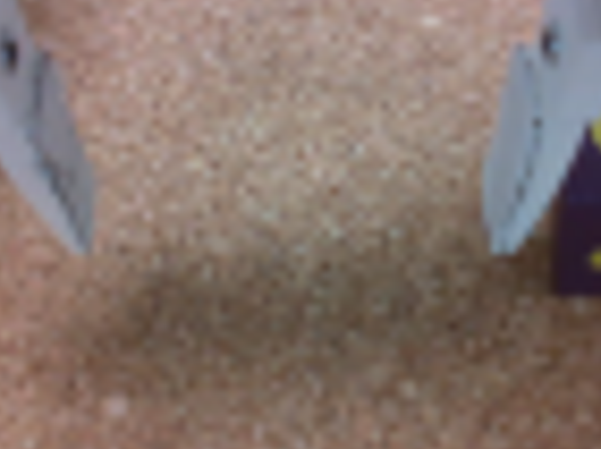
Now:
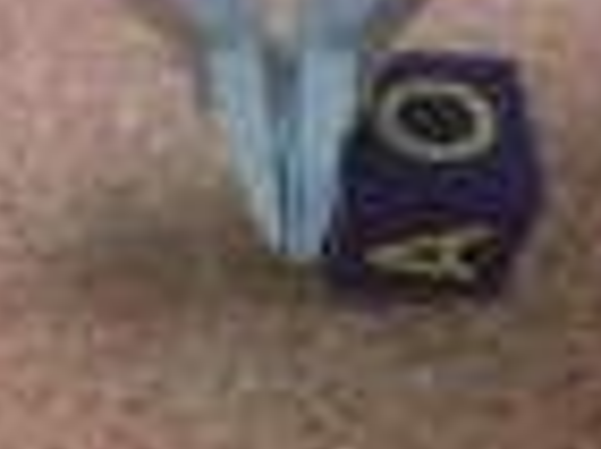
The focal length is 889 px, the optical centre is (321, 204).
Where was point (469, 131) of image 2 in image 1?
out of view
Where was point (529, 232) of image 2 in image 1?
out of view
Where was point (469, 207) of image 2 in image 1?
out of view
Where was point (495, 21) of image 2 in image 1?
out of view
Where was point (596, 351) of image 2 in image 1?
out of view
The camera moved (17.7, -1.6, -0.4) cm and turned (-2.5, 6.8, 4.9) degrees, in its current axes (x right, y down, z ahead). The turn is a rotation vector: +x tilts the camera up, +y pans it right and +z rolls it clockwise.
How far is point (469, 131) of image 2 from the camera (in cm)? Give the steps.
Match in image 1: out of view, so can't triangulate
Depth by eye: about 17.4 cm
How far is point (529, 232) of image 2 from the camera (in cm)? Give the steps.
Match in image 1: out of view, so can't triangulate
Depth by eye: about 17.7 cm
